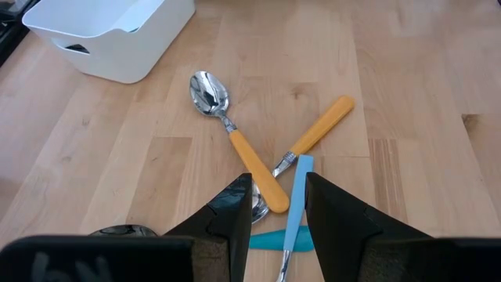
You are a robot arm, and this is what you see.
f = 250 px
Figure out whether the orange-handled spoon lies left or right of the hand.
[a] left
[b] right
a
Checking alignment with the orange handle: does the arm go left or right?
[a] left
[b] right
b
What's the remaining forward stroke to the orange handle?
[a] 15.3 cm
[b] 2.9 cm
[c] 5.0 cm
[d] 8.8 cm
a
